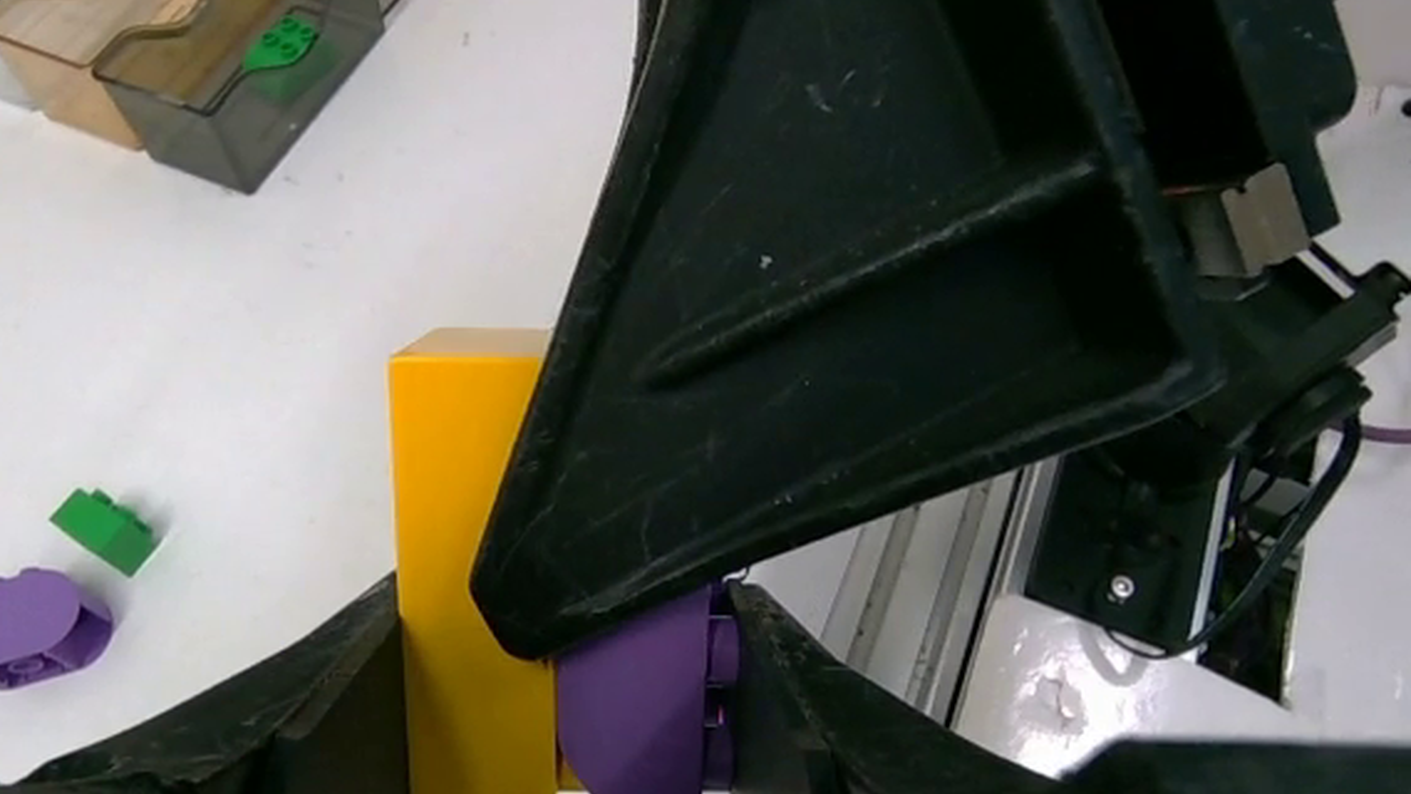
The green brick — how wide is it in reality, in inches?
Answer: I'd say 1.5 inches.
